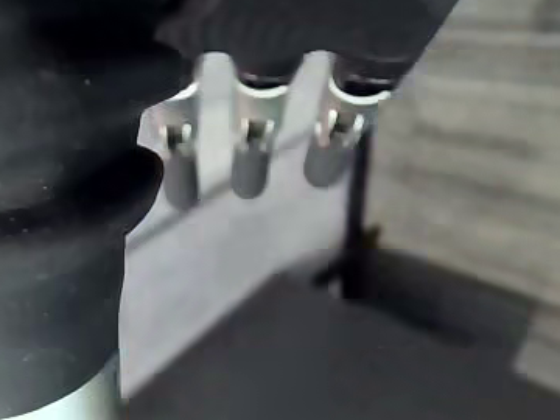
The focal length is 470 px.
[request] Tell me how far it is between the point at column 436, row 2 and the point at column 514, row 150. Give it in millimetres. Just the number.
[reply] 667
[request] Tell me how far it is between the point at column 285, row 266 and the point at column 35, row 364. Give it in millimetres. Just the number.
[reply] 681
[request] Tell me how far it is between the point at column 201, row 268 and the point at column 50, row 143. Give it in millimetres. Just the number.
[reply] 560
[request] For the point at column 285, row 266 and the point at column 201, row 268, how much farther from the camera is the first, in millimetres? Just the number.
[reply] 141
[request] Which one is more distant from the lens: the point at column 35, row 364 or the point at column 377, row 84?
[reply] point at column 377, row 84
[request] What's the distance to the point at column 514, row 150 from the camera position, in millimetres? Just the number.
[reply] 685
